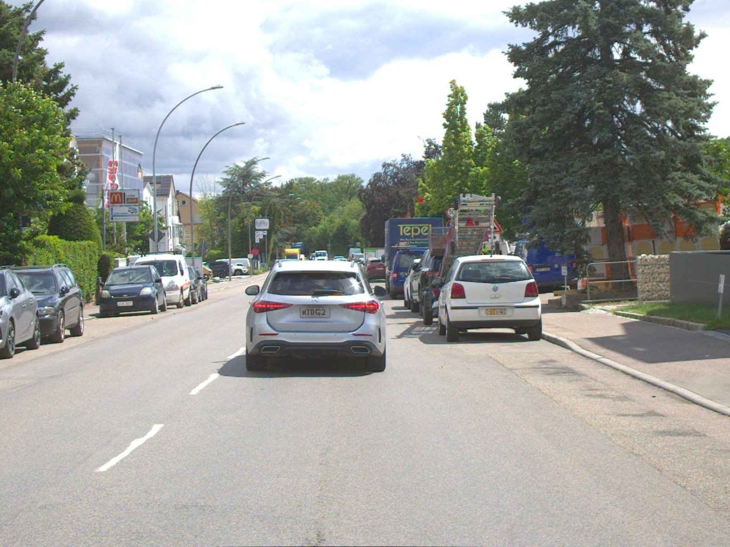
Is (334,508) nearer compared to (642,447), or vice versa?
(334,508)

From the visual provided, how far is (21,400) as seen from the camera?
17.2 meters

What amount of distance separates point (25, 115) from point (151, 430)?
1208 inches

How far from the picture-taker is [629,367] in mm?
20649

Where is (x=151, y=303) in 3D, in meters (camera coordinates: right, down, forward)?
(-6.12, 0.87, 44.79)

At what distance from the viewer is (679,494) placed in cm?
1015

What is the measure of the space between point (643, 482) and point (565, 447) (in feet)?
6.50

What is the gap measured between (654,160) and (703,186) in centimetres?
182

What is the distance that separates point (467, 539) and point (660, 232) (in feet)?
119

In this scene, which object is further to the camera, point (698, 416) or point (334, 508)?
point (698, 416)

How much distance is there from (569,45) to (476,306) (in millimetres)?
17803

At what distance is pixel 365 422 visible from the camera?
1462 cm

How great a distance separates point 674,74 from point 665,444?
29143mm

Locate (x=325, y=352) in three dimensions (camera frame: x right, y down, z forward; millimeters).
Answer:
(-483, 953, 18942)

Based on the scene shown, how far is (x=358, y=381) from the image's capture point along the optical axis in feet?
63.6

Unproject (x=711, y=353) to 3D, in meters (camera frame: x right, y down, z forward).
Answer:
(4.91, 1.13, 22.21)

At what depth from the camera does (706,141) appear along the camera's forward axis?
140 feet

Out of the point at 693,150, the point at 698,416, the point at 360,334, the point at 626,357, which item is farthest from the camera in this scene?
the point at 693,150

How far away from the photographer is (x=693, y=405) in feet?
52.9

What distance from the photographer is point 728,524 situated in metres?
9.08

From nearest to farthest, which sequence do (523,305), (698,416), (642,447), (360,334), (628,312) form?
(642,447), (698,416), (360,334), (523,305), (628,312)

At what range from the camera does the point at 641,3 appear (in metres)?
41.0

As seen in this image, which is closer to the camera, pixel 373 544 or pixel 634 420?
pixel 373 544
